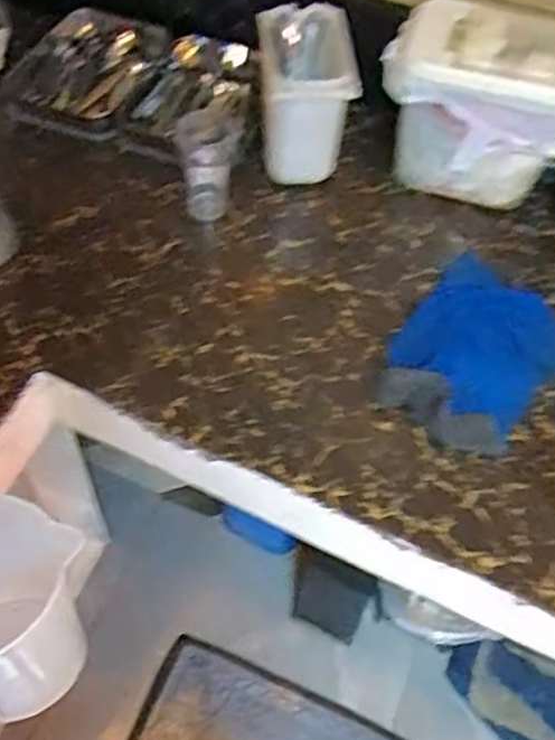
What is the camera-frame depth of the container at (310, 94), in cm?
108.5
